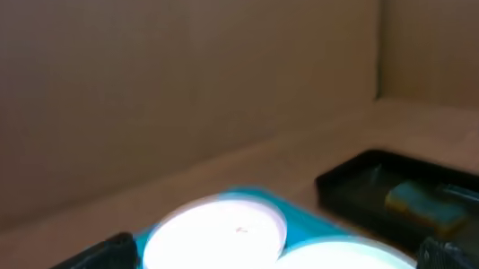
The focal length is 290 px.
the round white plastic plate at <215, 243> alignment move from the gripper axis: left: 8 cm; down: 23 cm
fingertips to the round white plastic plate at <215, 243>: 33 cm
